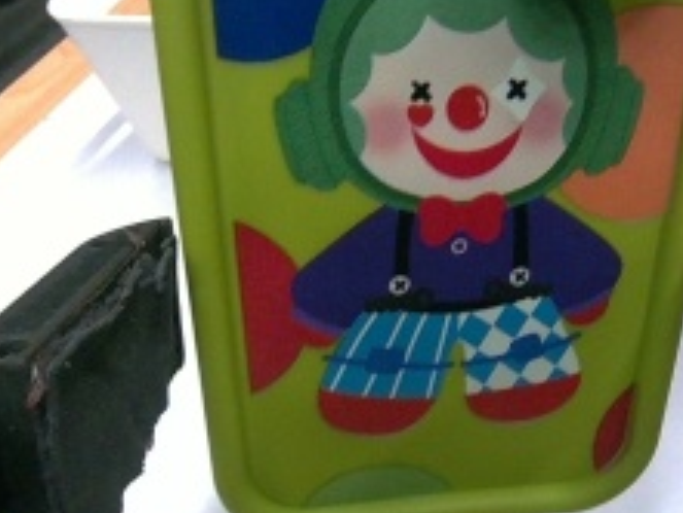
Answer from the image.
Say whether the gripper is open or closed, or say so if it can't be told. Can't tell from this photo
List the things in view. A green panel with a clown picture on it, a dark worn block-like object at the left, and part of a white container on a white surface.
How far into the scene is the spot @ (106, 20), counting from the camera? Roughly 28.0 cm.
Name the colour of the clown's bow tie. Red
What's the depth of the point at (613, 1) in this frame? Roughly 7.3 cm.
